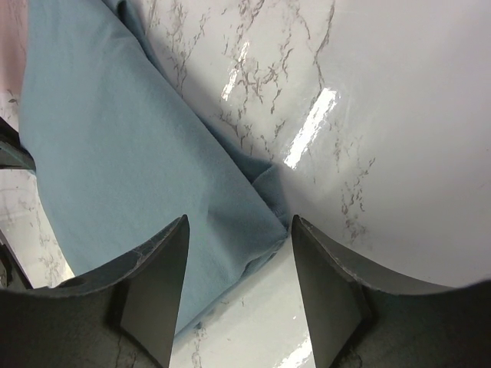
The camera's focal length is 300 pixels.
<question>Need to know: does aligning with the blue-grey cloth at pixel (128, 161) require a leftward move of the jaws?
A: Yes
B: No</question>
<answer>A: Yes</answer>
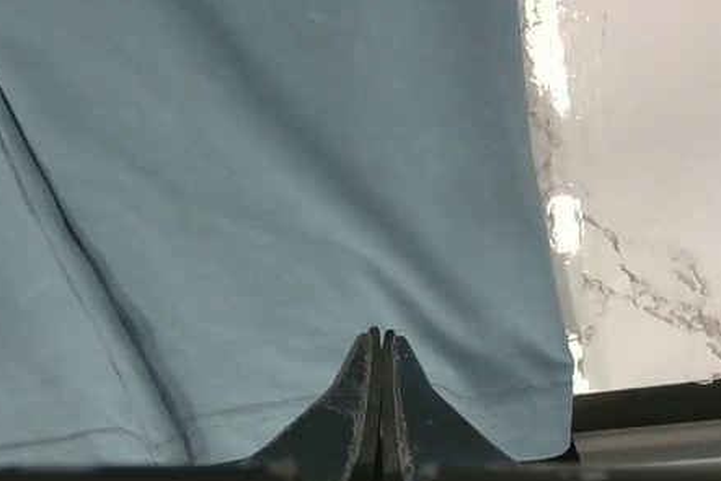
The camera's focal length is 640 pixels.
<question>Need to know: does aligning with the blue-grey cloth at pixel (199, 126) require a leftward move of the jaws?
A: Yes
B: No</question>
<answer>A: Yes</answer>
